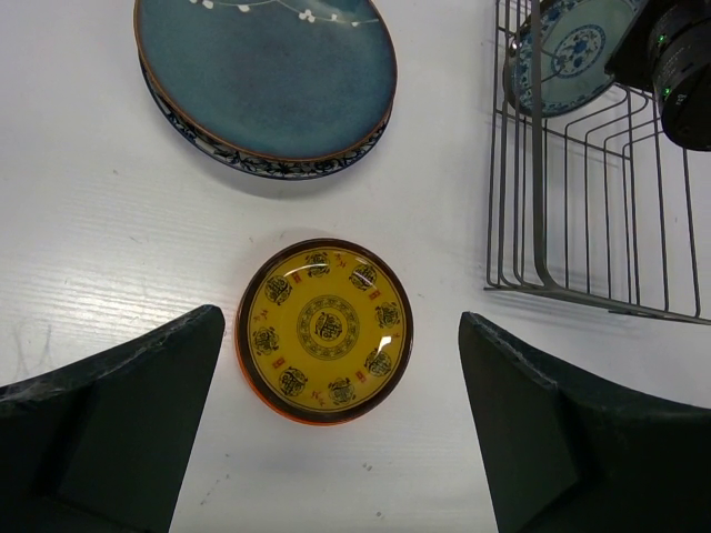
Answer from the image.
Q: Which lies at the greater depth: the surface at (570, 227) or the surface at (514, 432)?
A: surface at (570, 227)
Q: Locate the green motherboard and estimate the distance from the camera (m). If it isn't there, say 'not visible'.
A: not visible
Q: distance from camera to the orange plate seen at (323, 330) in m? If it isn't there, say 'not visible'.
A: 0.367
